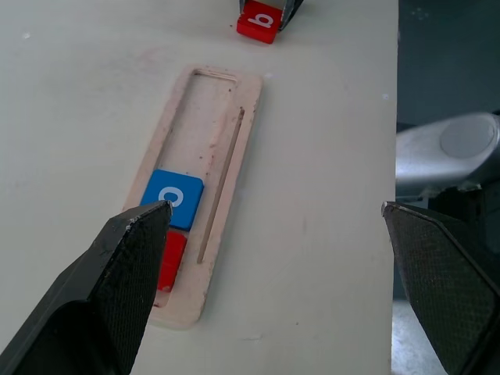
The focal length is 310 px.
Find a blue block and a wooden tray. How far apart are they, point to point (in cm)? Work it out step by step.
Blue block: at (183, 189), depth ~ 18.0 cm
Wooden tray: at (200, 137), depth ~ 20.3 cm
Gap in the image plane ~ 3.5 cm
Depth gap = 20.3 - 18.0 = 2.3 cm
Distance = sqrt(gap in the image plane**2 + depth gap**2) = sqrt(3.5**2 + 2.3**2) = 4.2 cm
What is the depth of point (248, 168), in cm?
19.6
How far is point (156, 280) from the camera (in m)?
0.087
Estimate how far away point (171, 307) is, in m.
0.159
